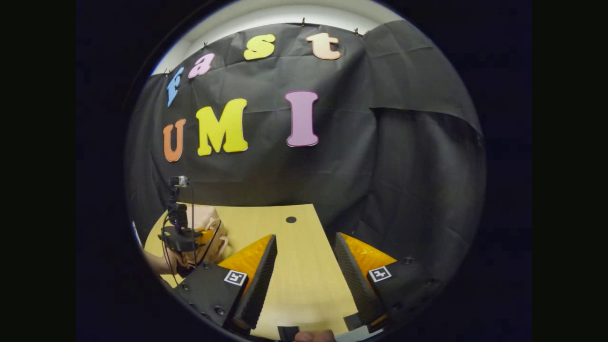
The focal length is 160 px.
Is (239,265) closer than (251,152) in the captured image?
Yes

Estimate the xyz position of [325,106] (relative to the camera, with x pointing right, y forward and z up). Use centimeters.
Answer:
(12.3, 72.6, 47.9)

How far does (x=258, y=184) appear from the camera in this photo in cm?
86.3

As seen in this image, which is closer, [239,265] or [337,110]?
[239,265]

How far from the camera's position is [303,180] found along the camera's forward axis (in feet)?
2.874

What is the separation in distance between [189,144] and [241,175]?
0.403 metres

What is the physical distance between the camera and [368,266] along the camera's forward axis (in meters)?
0.090

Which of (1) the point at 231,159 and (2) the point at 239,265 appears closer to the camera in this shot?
(2) the point at 239,265

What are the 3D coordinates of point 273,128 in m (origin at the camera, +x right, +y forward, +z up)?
(-0.151, 0.751, 0.340)

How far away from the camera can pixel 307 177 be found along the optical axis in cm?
87.2

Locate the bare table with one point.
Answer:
[304,280]

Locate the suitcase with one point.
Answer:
(209, 223)

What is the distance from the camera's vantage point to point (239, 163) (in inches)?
31.82

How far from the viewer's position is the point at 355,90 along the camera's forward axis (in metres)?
0.708

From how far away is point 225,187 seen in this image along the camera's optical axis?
33.62 inches

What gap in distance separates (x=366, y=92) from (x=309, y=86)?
0.349m

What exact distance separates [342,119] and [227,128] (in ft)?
2.068

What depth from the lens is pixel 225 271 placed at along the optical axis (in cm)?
7.6
